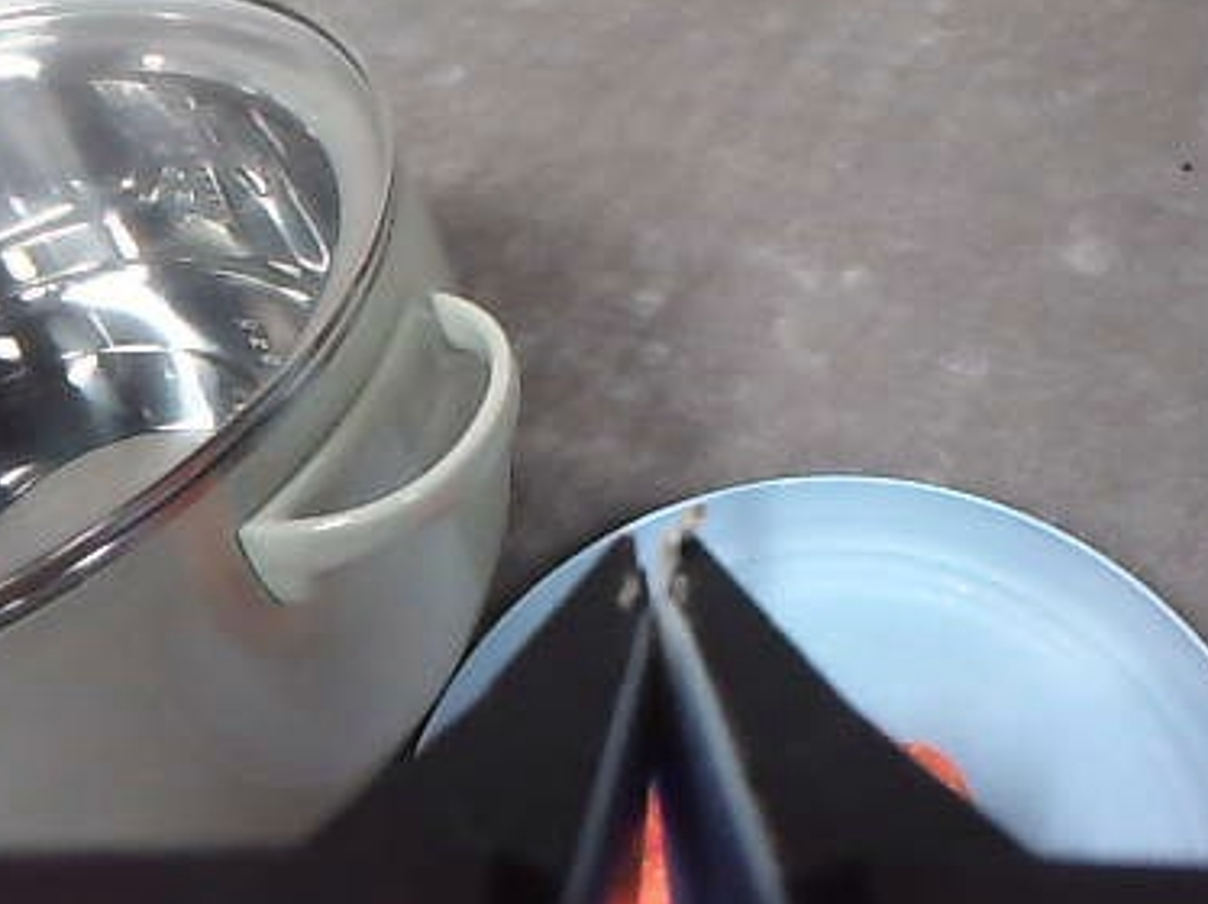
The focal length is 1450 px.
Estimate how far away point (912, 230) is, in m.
0.498
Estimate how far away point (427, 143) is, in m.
0.579
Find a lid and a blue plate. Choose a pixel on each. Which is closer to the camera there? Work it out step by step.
Lid: pixel (95, 240), depth ≈ 43.3 cm
Blue plate: pixel (957, 618), depth ≈ 37.8 cm
Depths: 37.8 < 43.3
Closer to the camera: blue plate
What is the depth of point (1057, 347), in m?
0.448
